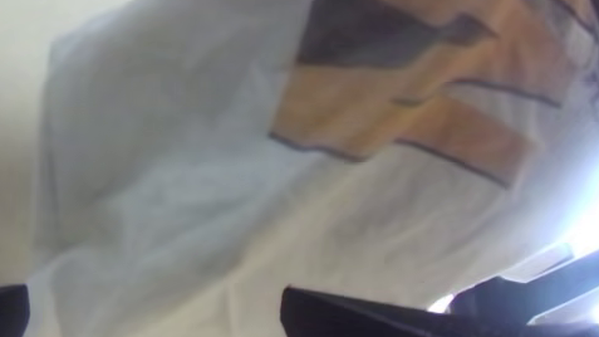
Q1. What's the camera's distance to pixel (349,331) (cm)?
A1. 8.4

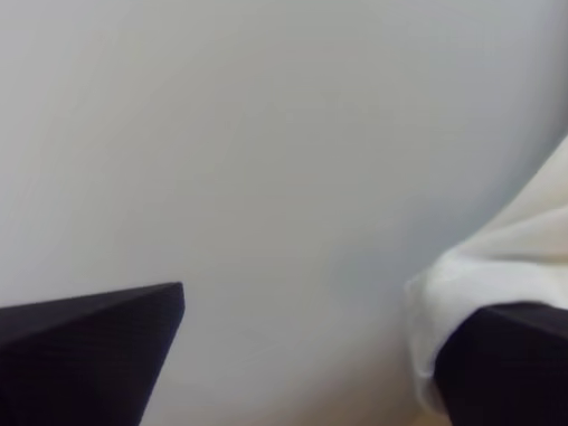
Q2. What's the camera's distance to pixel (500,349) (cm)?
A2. 6.3

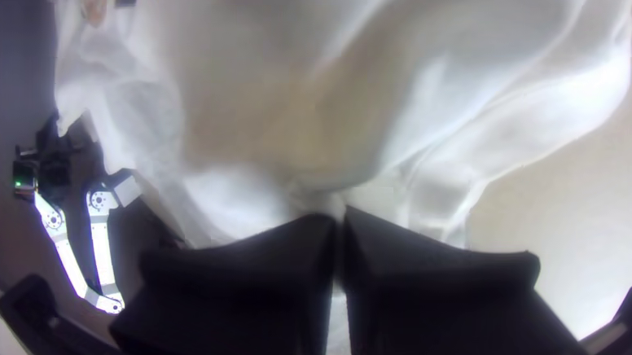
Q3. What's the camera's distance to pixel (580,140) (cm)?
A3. 7.4

